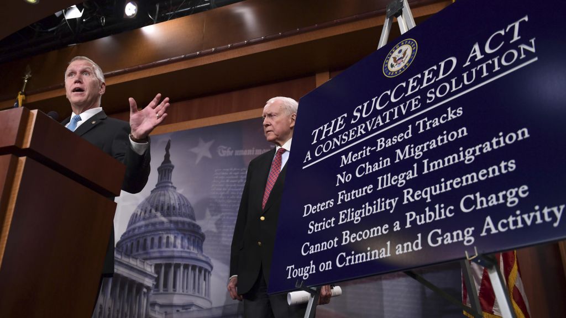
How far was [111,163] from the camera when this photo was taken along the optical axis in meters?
1.31

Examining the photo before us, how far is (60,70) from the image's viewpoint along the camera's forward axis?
4.32m

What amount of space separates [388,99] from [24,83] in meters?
4.12

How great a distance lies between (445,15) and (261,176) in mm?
1371

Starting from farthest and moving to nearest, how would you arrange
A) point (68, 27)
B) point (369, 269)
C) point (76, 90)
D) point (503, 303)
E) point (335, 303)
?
point (68, 27)
point (335, 303)
point (76, 90)
point (369, 269)
point (503, 303)

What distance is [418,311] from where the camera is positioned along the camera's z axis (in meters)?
2.57

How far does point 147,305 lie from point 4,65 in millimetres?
2944

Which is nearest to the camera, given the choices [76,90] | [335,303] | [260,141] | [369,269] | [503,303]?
[503,303]

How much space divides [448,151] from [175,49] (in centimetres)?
327

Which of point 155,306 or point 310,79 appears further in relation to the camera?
point 310,79

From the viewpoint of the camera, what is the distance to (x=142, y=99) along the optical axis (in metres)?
4.32

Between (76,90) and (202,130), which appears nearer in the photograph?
(76,90)

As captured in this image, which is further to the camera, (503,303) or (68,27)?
(68,27)

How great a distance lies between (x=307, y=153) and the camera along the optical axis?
1.53 m

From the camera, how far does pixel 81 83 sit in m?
2.20

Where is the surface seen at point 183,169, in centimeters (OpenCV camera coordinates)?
(-77, 8, 372)

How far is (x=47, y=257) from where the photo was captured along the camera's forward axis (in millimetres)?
1067

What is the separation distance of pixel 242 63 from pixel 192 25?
643mm

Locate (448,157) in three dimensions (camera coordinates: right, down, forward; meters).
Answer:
(0.37, 0.00, 1.07)

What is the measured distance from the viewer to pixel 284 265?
1.34 meters

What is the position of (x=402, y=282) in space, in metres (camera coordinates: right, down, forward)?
(0.67, 0.70, 2.68)

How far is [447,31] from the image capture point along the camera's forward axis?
1.23 meters

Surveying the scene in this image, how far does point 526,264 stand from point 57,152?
93.7 inches
